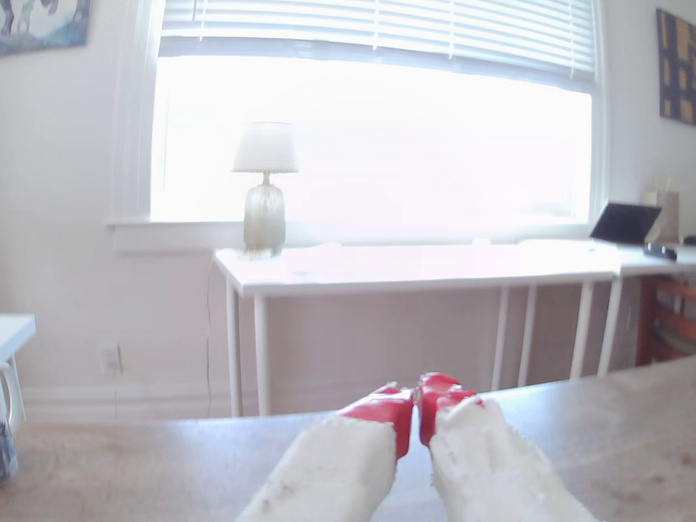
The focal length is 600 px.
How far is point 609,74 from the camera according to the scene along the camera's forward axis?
2.36 metres

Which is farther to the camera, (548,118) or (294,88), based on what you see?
(548,118)

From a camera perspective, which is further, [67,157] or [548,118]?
[548,118]

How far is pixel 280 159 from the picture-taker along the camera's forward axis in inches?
74.76

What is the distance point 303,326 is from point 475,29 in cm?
132.1

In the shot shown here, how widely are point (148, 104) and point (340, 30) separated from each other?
72.8 cm

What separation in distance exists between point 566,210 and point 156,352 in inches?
69.25

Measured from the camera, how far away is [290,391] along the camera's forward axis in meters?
2.13

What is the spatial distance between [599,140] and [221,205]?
1.63 meters

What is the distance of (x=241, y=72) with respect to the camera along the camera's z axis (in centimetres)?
195.2

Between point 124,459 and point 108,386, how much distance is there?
1.62 meters

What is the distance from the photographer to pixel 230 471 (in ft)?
1.49

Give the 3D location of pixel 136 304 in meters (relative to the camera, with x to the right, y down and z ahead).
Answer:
(-0.720, 0.146, 1.909)

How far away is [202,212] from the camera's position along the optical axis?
2.00m

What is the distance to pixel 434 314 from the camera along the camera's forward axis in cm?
225.1

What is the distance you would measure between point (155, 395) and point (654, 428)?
70.40 inches

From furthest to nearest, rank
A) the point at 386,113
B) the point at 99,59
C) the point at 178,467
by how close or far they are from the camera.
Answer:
the point at 386,113, the point at 99,59, the point at 178,467

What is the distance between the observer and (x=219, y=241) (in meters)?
1.97

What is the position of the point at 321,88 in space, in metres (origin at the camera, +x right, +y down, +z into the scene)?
(-0.097, -0.612, 2.039)

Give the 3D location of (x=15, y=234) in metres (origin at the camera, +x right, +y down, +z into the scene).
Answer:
(-1.136, -0.098, 1.729)

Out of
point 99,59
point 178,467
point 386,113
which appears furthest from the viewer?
point 386,113

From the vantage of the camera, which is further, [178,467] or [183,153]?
[183,153]

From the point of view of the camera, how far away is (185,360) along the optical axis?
78.31 inches
